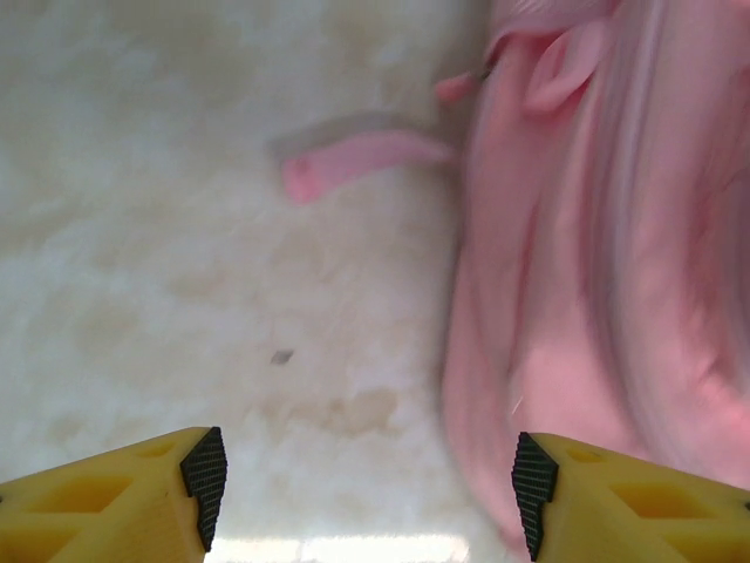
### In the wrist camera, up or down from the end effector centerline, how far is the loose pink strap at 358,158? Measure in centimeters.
up 2.3 centimetres

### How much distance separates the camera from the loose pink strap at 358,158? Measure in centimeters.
25.6 centimetres

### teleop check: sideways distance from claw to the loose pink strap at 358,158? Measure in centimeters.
left 0.7 centimetres

